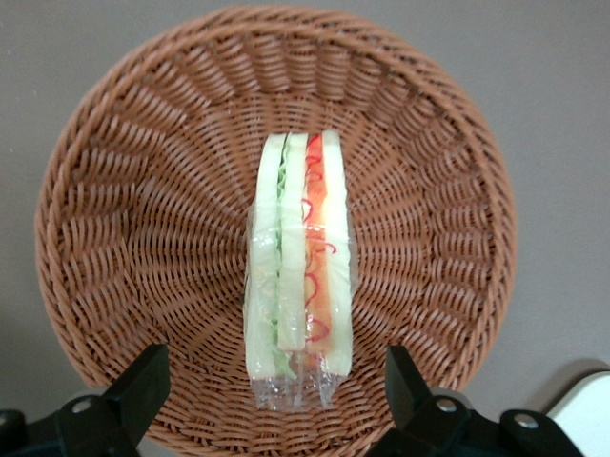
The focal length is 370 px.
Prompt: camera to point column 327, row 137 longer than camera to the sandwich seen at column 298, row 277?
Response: yes

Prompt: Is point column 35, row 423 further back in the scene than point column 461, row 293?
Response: no

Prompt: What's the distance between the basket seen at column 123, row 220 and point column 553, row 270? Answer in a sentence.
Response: My estimate is 33.1 centimetres.

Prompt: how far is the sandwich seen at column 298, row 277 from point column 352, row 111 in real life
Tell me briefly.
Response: Roughly 13.5 centimetres in a straight line.

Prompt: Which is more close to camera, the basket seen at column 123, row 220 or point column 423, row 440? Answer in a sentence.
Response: Point column 423, row 440 is closer to the camera.

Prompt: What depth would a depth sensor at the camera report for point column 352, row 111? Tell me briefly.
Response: 25.3 centimetres from the camera.

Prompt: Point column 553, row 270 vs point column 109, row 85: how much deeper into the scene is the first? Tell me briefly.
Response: Close to 9.0 centimetres.

